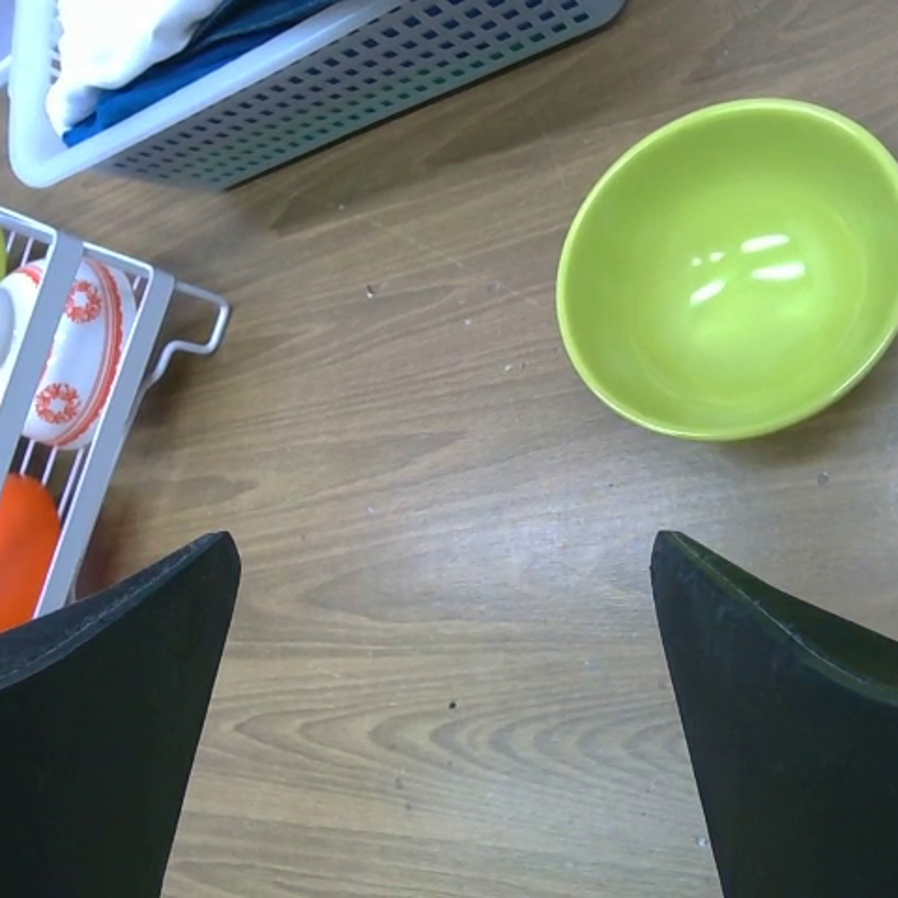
Operator: To put the lime-green bowl at column 738, row 275 at the image centre by turning the camera, should the camera turn left or right?
Options: right | left
Robot: right
Operator: Suppose another picture is butted against this photo's left edge. Is the lime-green bowl at column 738, row 275 nearer that shared border than the opposite edge?
Options: no | yes
Robot: no
